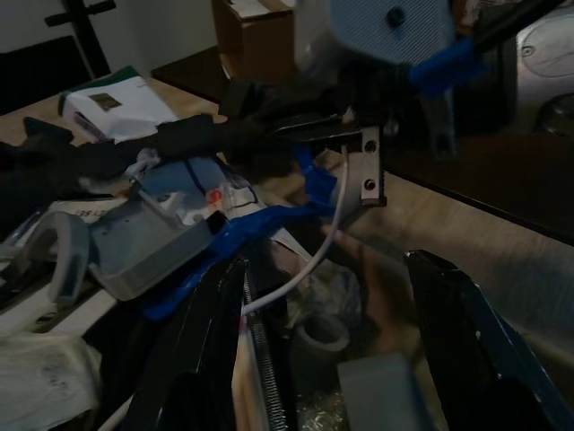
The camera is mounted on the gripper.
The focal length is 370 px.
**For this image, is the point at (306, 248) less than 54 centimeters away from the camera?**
yes

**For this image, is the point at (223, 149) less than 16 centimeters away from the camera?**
no

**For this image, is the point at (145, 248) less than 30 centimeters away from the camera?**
yes

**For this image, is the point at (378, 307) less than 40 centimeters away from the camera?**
yes

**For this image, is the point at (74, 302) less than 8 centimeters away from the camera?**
no

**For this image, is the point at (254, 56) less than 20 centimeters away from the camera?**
no

